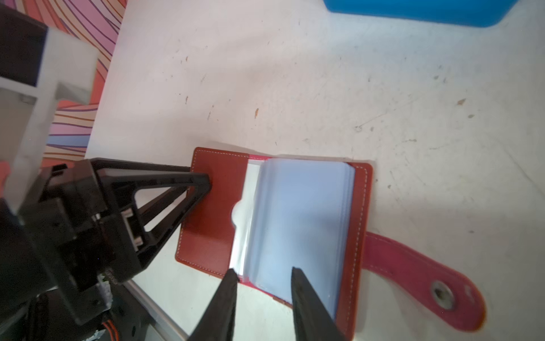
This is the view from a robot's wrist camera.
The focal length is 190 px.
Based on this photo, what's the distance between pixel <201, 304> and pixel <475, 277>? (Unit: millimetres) Estimated: 201 millimetres.
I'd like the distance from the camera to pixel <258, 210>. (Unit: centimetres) Its depth is about 15.9 centimetres.
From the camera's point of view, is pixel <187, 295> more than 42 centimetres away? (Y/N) N.
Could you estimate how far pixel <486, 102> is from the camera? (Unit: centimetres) Roughly 10.6 centimetres.
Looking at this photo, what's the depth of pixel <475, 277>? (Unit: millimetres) It's 97 millimetres away.
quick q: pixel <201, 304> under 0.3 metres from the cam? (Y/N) Y.
